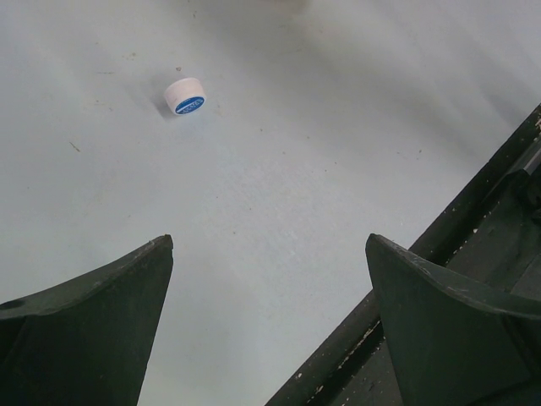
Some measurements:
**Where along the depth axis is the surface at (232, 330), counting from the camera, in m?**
0.242 m

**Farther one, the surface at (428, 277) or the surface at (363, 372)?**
the surface at (363, 372)

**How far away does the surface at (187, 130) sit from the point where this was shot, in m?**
0.269 m

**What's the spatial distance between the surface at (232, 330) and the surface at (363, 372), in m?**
0.109 m

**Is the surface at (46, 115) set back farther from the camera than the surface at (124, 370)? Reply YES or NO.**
YES

